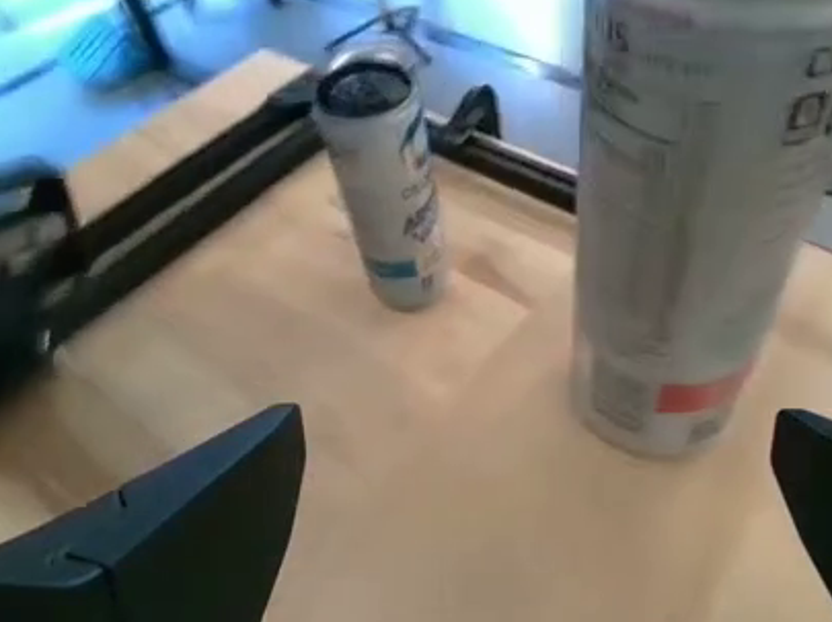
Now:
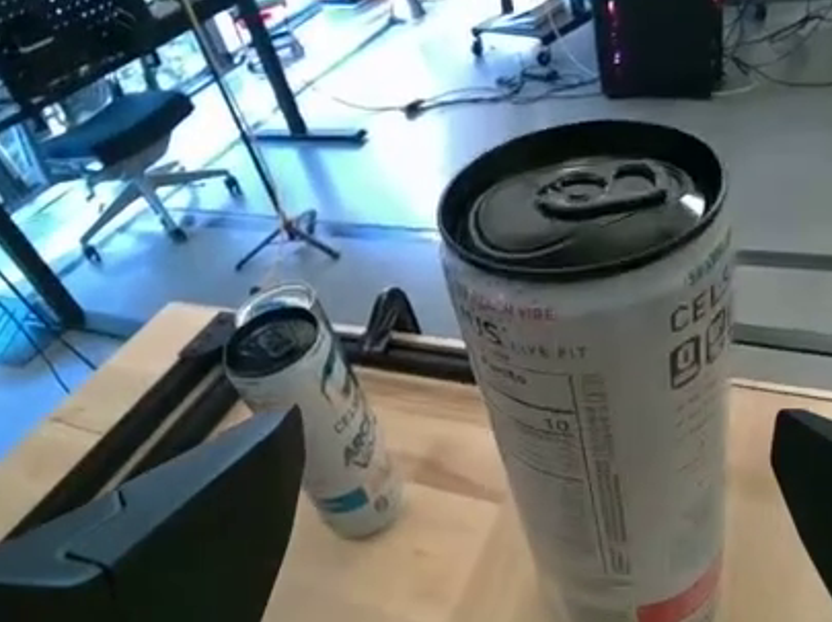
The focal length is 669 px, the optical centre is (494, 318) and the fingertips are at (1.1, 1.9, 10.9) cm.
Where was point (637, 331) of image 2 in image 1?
[771, 64]
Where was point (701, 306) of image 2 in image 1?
out of view
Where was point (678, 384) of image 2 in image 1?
[789, 142]
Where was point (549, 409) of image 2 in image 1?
[651, 136]
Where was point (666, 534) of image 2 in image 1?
[718, 310]
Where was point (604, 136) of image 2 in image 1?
out of view
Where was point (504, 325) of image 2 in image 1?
[636, 27]
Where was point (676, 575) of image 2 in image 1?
[710, 361]
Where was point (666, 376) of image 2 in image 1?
[781, 128]
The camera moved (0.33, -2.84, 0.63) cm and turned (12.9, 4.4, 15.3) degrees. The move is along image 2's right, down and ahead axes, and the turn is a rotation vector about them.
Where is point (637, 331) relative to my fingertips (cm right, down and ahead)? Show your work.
Same point in image 1: (771, 64)
Lens distortion: small
Without the rotation = (771, 64) rotated by (-12.9, -4.4, -15.3) degrees = (647, 177)
Parallax in y = 177 - 331 = -154 px
Pixels from centre = 177 - 318 = -141 px
Depth = (focal length * move down - pixels from centre * move ahead) / parallax = (669 * (-2.84) - (-141) * 0.63) / (-154) = (-1899.96 - (-88.83)) / (-154) = -1811.13 / (-154) = 11.8 cm
Right of the camera = (x - centre x) * depth / focal length = (637 - 494) * 11.8 / 669 = 2.5 cm
Down from the camera = (y - centre y) * depth / focal length = (331 - 318) * 11.8 / 669 = 0.2 cm
From the fingertips = (right, down, depth) - fingertips = (2.5, 0.2, 11.8) - (1.1, 1.9, 10.9) = (1.4, -1.7, 0.9) cm
Between the fingers? maybe
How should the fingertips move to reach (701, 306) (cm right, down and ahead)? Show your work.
Same point in image 1: out of view, so can't triangulate
Depth ~ 11.8 cm
Right of the camera = (x - centre x) * depth / focal length = (701 - 494) * 11.8 / 669 = 3.7 cm
Down from the camera = (y - centre y) * depth / focal length = (306 - 318) * 11.8 / 669 = -0.2 cm
From the fingertips = (right, down, depth) - fingertips = (3.7, -0.2, 11.8) - (1.1, 1.9, 10.9) = (2.6, -2.1, 0.9) cm
Between the fingers? no
